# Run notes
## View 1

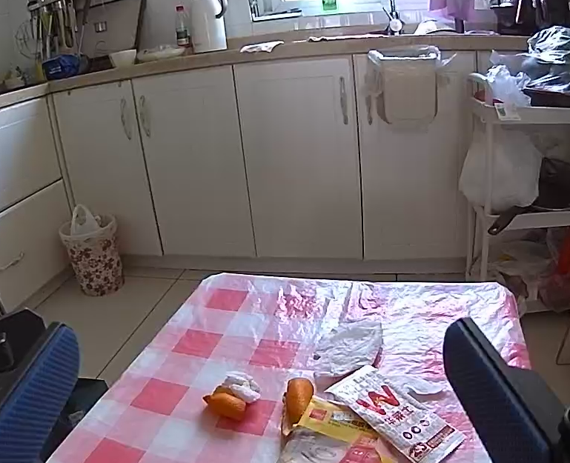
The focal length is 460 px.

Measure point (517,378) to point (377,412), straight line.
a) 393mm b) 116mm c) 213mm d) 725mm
a
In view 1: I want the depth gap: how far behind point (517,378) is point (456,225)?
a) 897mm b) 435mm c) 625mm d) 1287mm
d
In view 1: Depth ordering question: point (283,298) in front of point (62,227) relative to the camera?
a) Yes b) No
a
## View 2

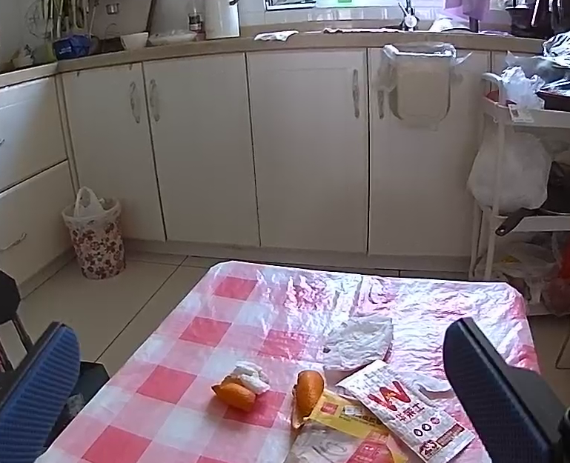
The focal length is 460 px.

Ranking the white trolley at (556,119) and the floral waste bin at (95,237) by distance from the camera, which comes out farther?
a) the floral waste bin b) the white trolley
a
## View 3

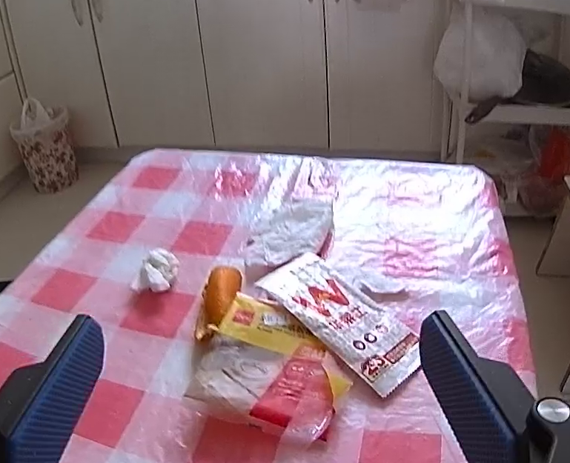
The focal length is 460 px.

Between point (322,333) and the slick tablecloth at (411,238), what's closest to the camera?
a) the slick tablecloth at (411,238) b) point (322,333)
b
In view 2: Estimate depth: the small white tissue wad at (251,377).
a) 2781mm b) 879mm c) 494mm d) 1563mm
c
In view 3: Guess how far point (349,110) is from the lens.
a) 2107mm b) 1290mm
b
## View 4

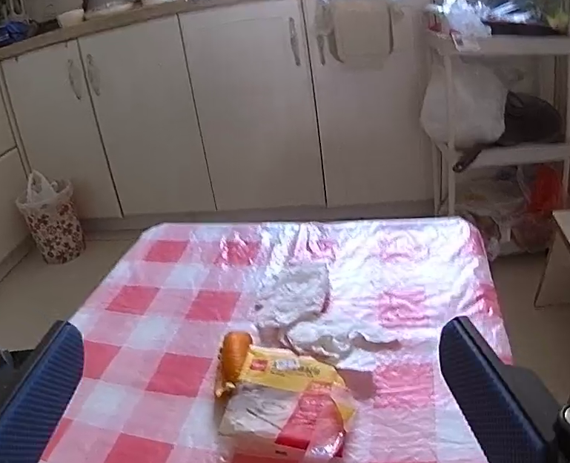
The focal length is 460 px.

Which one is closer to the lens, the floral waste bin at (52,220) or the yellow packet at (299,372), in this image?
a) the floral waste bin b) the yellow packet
b
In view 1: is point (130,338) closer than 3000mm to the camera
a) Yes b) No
a
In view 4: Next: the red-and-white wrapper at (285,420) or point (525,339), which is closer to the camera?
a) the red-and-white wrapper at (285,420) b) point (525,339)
a
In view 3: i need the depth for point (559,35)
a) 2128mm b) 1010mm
b
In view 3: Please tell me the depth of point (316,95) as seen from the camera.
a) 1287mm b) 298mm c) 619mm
a
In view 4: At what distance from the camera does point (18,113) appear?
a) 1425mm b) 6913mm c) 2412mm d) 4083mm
a
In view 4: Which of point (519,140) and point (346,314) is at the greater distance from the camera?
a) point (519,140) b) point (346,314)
a
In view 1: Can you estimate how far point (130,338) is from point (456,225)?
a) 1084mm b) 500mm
a
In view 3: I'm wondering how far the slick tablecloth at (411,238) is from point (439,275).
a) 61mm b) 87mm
a
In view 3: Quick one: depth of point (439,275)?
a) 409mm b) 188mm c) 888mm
a
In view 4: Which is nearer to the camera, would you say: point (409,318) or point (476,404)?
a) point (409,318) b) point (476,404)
b
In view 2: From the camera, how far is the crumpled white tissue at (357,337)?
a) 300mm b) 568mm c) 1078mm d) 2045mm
b
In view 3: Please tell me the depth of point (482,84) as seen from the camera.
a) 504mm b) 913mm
b
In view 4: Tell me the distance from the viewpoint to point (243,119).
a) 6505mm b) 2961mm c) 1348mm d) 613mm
c
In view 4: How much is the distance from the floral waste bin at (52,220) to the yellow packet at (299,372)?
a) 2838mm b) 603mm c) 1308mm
c
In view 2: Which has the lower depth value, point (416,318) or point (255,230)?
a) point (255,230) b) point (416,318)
b
